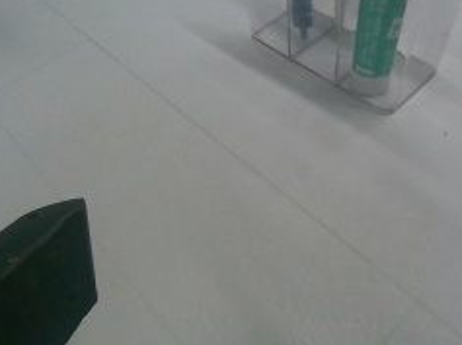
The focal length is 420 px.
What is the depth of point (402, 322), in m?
0.19
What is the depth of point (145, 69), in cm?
30.8
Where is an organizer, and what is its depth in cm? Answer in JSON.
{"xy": [355, 14], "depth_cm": 22.8}
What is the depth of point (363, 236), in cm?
21.7
